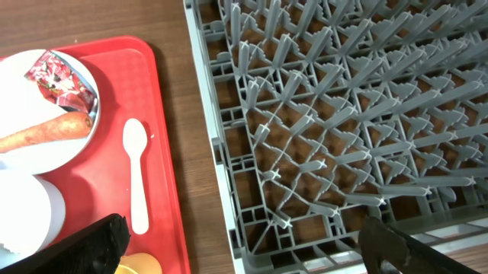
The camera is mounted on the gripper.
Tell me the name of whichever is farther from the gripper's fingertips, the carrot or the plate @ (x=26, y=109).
The plate
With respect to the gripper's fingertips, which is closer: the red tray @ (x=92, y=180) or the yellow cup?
The yellow cup
